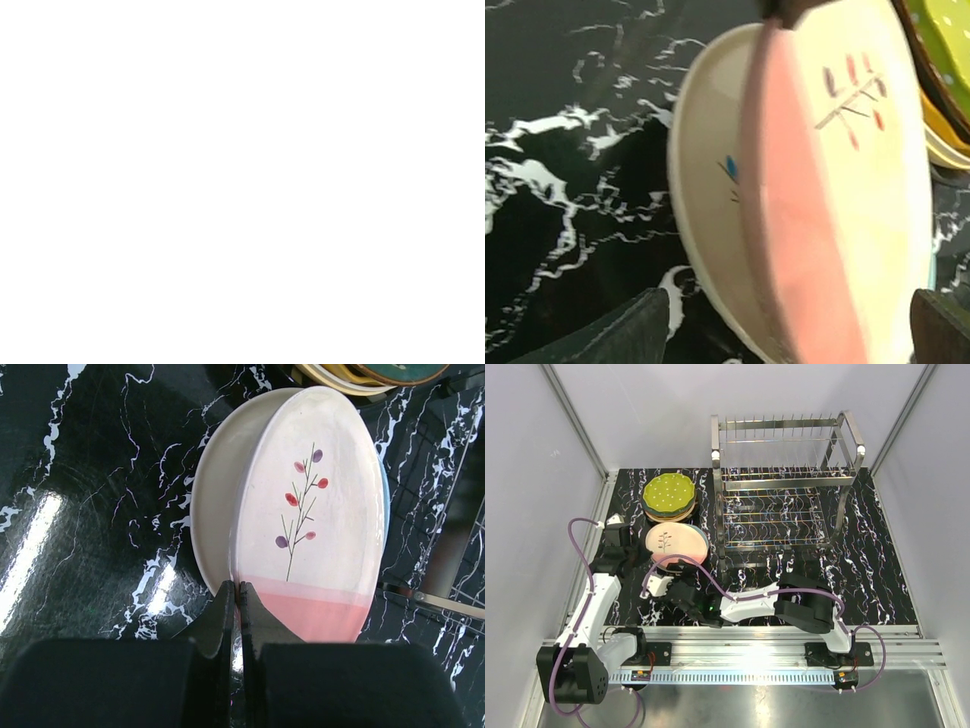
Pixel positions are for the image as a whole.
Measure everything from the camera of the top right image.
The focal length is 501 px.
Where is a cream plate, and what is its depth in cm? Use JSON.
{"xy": [709, 168], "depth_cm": 23.6}
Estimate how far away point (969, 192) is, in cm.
48.9
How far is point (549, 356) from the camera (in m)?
0.093
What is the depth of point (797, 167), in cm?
18.0
